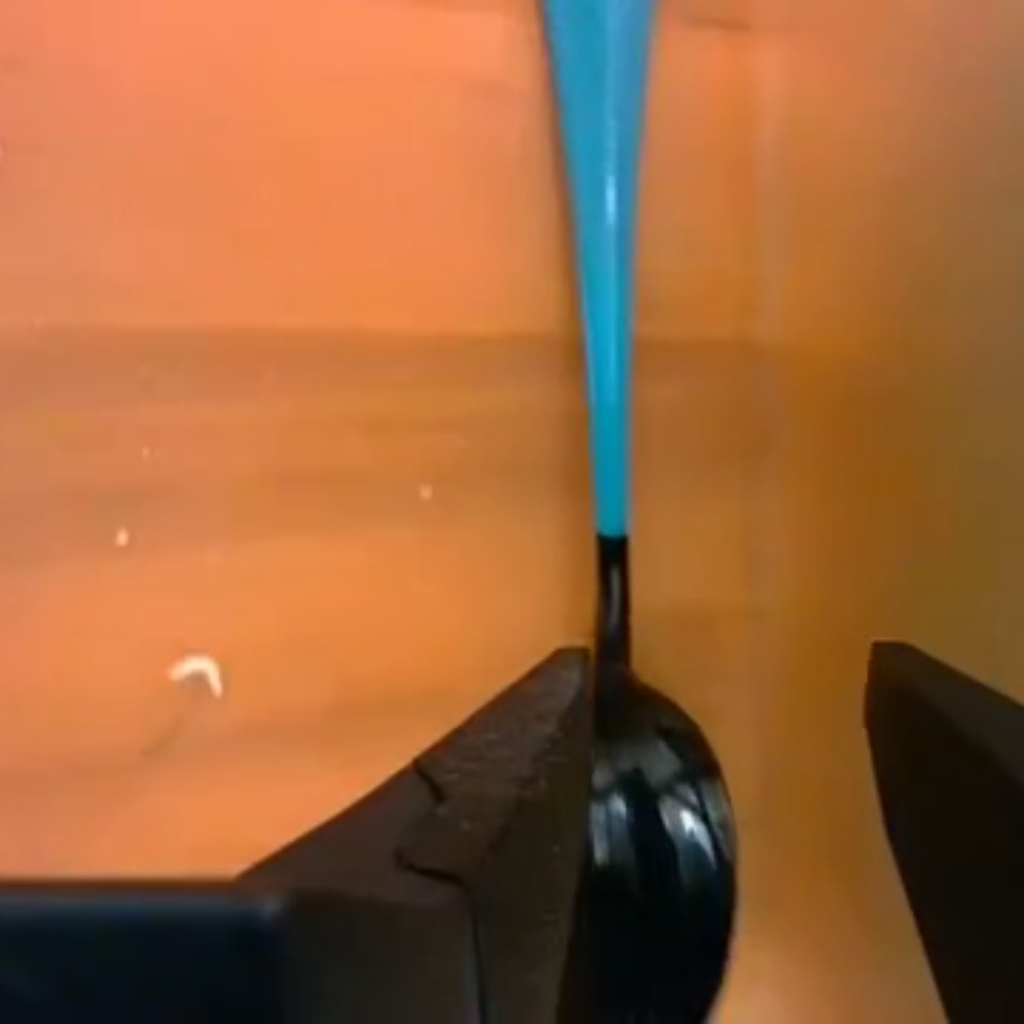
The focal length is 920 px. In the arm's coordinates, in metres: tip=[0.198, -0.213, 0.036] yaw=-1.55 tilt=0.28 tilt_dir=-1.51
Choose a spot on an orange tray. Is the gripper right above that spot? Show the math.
Orange tray: pixel (157, 428)
Where the gripper would land: (631, 546)
Error right in the image ≈ -0.067 m
Error up in the image ≈ 0.025 m
Image right, in the arm's axes = (cos(yaw), sin(yaw)) = (cos(-1.55), sin(-1.55)) = (0.021, -1.000)
Image up, in the arm's axes = (-sin(yaw), cos(yaw)) = (1.000, 0.021)
Move = error right · image right + error up · image up = -0.067 · (0.021, -1.000) + 0.025 · (1.000, 0.021) = (0.024, 0.068) m
Target = tip + move = (0.198, -0.213) + (0.024, 0.068) = (0.222, -0.145) m
Length of the move = √(0.024² + 0.068²) = 0.072 m
Lined up (within 0.02 m)? 0.072 ≥ 0.02, so no
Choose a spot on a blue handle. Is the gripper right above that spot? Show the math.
Blue handle: pixel (595, 285)
Where the gripper would land: (631, 546)
Error right in the image ≈ -0.005 m
Error up in the image ≈ 0.042 m
Image right, in the arm's axes = (cos(yaw), sin(yaw)) = (cos(-1.55), sin(-1.55)) = (0.021, -1.000)
Image up, in the arm's axes = (-sin(yaw), cos(yaw)) = (1.000, 0.021)
Move = error right · image right + error up · image up = -0.005 · (0.021, -1.000) + 0.042 · (1.000, 0.021) = (0.042, 0.006) m
Target = tip + move = (0.198, -0.213) + (0.042, 0.006) = (0.240, -0.207) m
Length of the move = √(0.042² + 0.006²) = 0.042 m
Lined up (within 0.02 m)? 0.042 ≥ 0.02, so no
